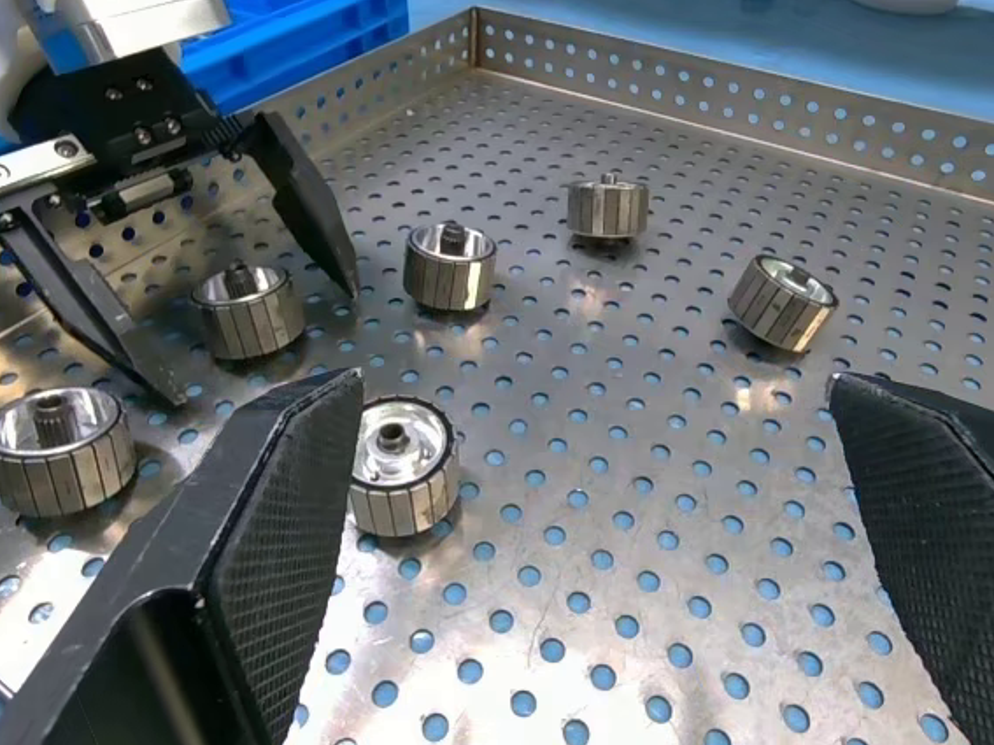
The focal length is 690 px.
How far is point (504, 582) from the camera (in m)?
0.190
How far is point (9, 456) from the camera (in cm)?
18.4
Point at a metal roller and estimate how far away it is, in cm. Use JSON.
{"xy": [58, 449], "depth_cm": 18.9}
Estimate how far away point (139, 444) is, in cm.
22.2
